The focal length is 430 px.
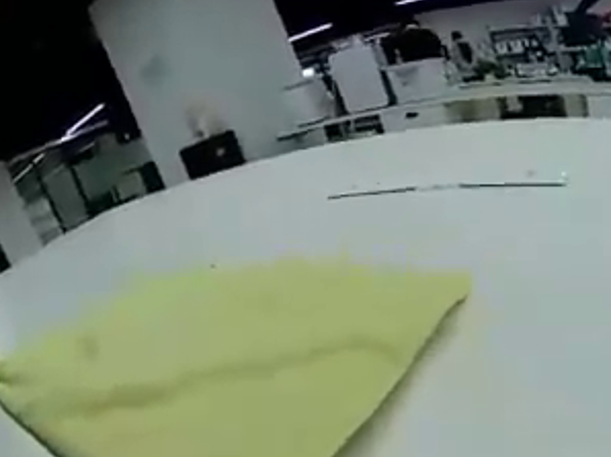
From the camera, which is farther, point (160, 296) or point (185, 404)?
point (160, 296)

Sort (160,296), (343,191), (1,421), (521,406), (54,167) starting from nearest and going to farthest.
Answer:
1. (521,406)
2. (1,421)
3. (160,296)
4. (343,191)
5. (54,167)

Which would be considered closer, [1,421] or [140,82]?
[1,421]

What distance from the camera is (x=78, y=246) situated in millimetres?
1037

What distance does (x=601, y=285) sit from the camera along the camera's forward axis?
0.691 ft

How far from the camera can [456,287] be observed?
24.9 centimetres

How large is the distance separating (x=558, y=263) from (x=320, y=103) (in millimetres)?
2620

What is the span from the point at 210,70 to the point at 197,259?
2.72 m

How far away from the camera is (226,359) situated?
22.4cm

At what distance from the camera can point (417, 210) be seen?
42.2 cm

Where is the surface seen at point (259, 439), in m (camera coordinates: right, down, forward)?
(-0.017, 0.083, 0.155)

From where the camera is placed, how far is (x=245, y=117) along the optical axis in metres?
2.98

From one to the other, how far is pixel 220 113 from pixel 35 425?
291.8 centimetres

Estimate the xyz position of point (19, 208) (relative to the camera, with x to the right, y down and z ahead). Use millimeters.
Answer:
(-3958, -550, 5223)

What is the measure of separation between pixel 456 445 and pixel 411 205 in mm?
327

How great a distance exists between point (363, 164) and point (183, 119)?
259.7cm

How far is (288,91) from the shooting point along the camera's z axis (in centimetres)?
274.8

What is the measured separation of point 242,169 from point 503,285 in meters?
1.16

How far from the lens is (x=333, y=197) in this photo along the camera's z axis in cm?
57.3

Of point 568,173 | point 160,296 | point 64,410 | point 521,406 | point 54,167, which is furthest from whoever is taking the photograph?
point 54,167

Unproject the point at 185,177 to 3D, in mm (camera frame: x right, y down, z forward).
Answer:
(-891, -418, 3233)

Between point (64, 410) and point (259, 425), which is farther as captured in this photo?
point (64, 410)

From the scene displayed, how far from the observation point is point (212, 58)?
2867 millimetres
